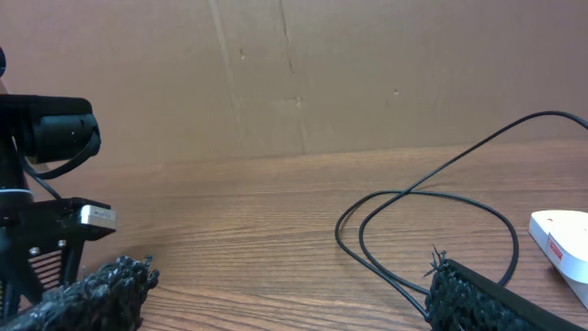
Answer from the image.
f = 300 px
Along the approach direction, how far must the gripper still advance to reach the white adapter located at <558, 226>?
Roughly 17.2 centimetres ahead of the tips.
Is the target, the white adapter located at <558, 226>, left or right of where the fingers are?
Pretty sure it's right.
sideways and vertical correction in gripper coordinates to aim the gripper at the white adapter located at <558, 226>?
Move 26.4 centimetres right and 10.7 centimetres down.
